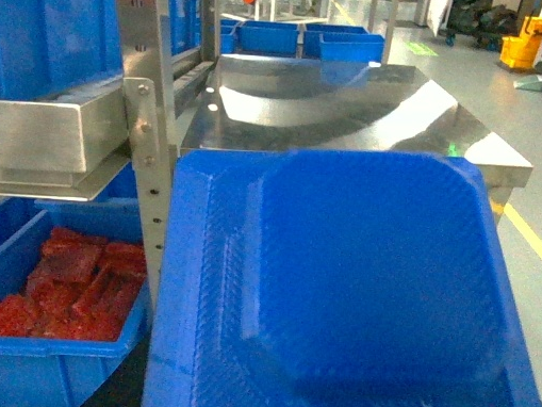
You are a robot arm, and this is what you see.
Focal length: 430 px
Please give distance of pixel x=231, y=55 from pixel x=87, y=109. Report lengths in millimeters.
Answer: 814 millimeters.
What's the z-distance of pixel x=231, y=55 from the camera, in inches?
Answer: 46.3 inches.
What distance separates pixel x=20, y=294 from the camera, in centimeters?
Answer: 94.2 centimeters.
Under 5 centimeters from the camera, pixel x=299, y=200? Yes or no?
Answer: No.
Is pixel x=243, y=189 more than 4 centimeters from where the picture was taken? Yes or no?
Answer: Yes.
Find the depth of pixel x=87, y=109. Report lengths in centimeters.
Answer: 42.9 centimeters.
